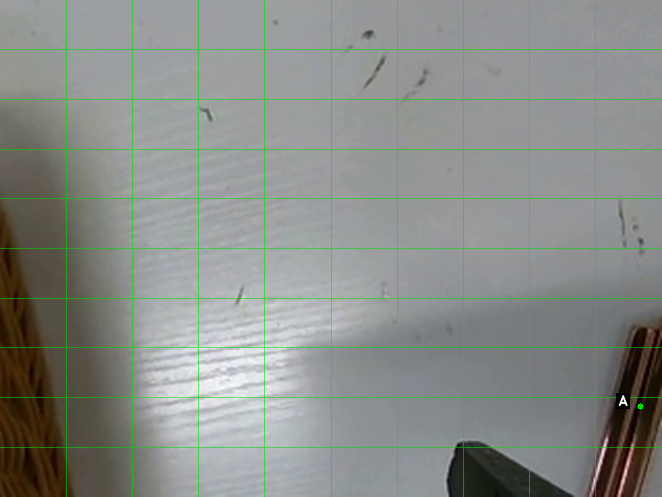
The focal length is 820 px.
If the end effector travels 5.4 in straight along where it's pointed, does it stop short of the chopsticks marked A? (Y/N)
N.

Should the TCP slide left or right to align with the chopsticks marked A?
Right.

